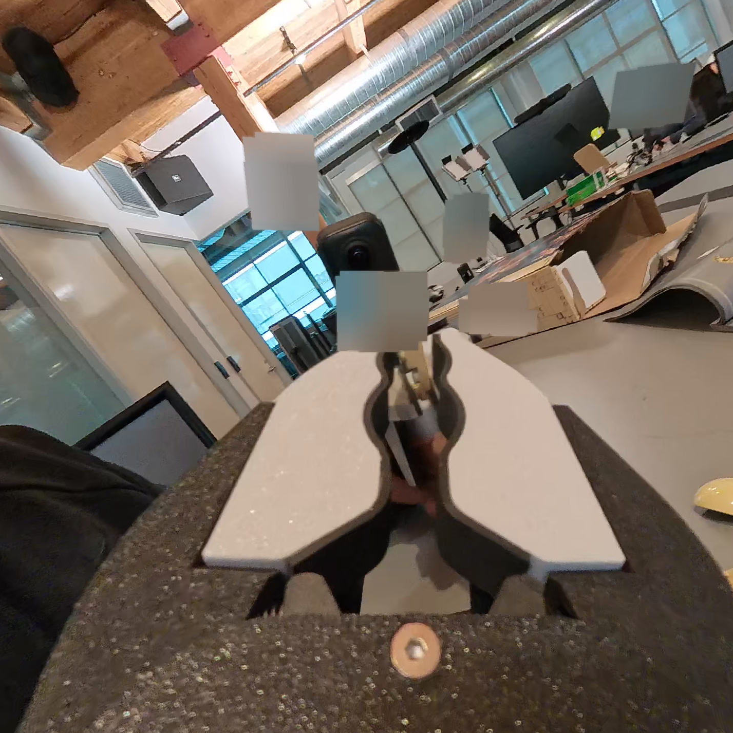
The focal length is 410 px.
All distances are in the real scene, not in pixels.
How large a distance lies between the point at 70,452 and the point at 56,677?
37.1cm

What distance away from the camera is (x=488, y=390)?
0.097m

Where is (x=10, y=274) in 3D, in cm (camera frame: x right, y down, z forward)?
(-177.0, -47.1, 233.2)

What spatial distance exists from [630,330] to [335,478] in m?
0.375

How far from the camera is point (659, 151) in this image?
111.31 inches

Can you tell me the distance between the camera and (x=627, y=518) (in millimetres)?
65

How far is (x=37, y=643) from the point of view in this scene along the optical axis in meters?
0.232

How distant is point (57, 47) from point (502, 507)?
163.65 inches

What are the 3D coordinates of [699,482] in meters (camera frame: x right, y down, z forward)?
(0.157, 0.054, 0.176)

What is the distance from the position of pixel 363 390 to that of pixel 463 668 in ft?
0.201

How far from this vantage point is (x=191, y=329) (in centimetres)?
340.4

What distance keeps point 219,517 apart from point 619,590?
6.3cm

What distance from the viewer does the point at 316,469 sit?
0.080 meters

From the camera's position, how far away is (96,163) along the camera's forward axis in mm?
3610

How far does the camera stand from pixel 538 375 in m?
0.393

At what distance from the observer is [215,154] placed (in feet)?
14.368

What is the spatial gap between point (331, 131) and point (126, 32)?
239.6cm

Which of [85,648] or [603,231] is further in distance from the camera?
[603,231]

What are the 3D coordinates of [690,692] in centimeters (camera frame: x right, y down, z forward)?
(3.7, 3.7, 4.3)
